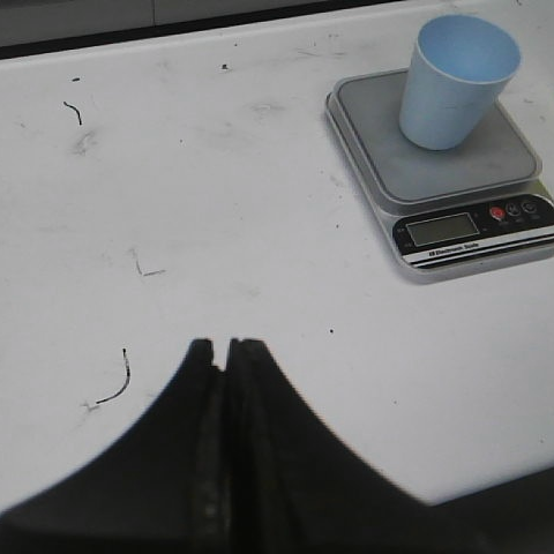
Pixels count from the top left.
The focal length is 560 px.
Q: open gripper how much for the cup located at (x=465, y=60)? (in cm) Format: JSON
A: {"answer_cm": 6.9}
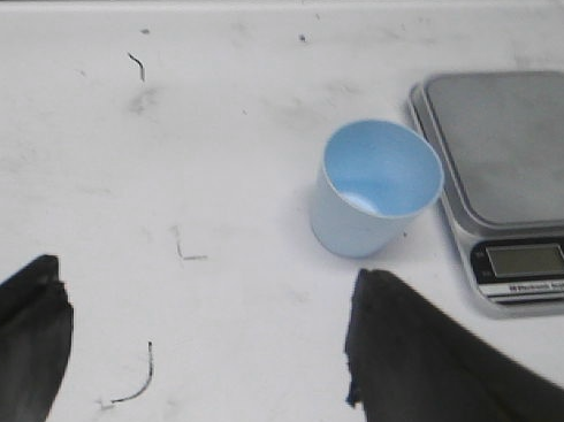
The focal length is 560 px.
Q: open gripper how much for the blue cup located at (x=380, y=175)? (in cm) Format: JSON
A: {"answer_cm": 9.7}
